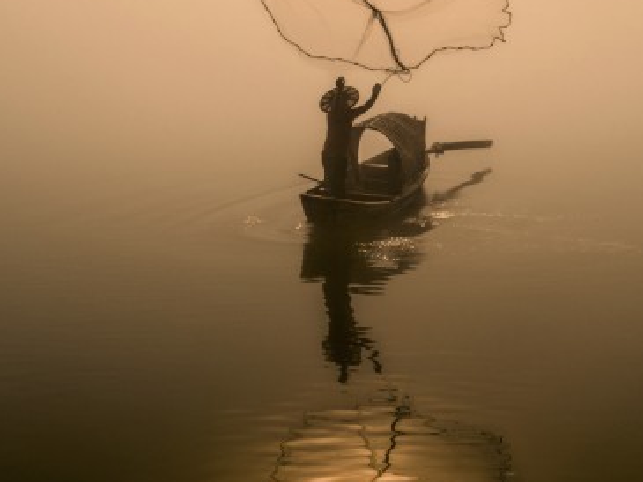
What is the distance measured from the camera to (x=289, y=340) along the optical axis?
22819mm

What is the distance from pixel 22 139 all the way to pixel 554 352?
40.1 metres

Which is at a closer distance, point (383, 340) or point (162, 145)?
point (383, 340)

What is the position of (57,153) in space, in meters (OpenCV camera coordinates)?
(-11.99, -3.96, 50.83)

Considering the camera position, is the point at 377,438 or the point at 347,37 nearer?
the point at 377,438

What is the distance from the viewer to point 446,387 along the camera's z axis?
66.6ft

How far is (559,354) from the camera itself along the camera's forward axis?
22018 mm

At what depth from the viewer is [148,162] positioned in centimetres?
4752

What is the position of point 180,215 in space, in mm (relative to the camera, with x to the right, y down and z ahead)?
(-4413, -801, 35324)

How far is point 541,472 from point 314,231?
16031mm

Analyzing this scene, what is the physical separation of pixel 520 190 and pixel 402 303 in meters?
16.2

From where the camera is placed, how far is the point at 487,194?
128ft

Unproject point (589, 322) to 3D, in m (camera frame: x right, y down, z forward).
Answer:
(5.52, 1.69, 24.03)

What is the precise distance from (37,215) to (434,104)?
47.2 meters

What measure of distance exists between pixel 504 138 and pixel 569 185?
16.3m

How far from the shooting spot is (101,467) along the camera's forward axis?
1657 centimetres

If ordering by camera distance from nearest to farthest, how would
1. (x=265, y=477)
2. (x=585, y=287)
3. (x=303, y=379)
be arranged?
(x=265, y=477) < (x=303, y=379) < (x=585, y=287)

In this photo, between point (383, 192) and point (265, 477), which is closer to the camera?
point (265, 477)

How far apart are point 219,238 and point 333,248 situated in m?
3.81

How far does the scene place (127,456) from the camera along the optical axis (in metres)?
17.0

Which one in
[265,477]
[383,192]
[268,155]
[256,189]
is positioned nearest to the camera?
[265,477]

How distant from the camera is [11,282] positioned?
2690cm

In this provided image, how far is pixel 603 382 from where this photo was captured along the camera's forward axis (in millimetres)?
20489
